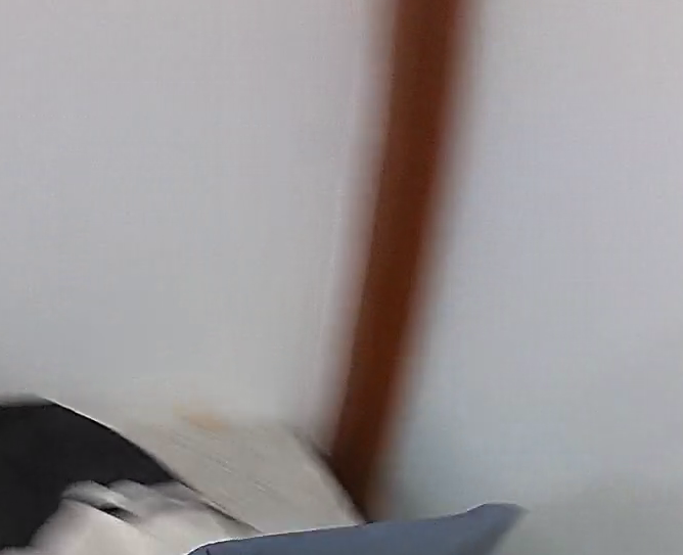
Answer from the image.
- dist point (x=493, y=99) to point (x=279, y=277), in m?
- About 0.229 m apart.
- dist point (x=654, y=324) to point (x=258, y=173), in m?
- About 0.303 m apart.
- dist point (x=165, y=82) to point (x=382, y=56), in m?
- About 0.176 m apart.
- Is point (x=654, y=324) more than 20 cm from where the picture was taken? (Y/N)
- Y.
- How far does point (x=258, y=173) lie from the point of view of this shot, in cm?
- About 48.4 cm.
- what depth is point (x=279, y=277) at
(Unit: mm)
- Point (x=279, y=277) sits about 518 mm away.
